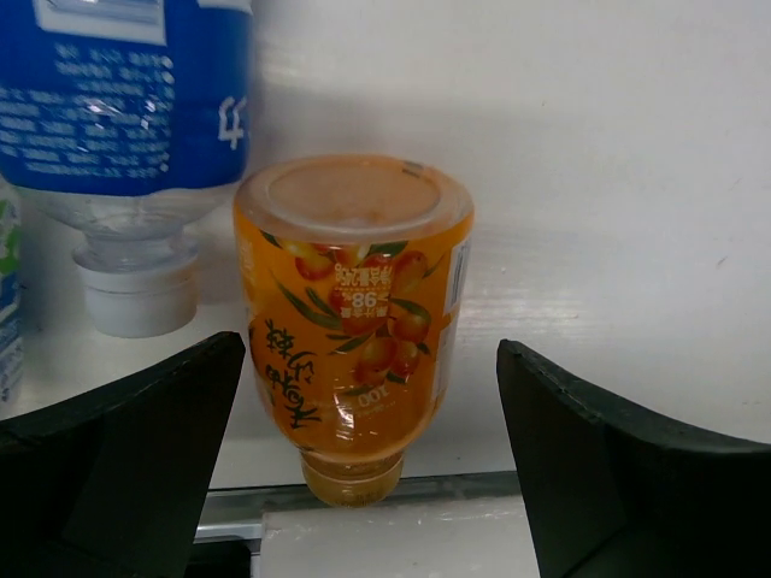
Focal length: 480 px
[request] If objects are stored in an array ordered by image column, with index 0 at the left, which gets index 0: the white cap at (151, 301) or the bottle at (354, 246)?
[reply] the white cap
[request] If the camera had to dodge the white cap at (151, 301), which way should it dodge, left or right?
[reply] right
